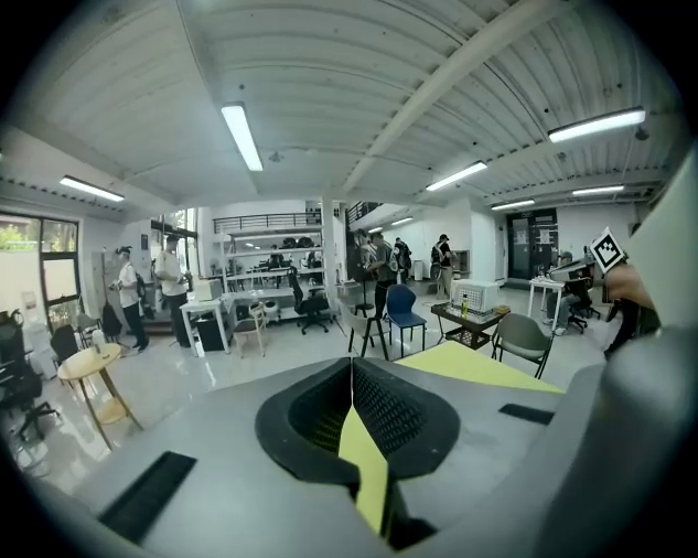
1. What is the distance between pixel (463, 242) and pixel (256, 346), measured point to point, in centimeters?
662.0 cm
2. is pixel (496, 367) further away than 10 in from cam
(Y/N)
Y
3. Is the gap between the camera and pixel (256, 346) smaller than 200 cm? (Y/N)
N
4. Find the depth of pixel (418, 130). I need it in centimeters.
206.3 cm
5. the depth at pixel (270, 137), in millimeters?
2055 mm
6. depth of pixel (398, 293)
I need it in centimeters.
265.3 cm
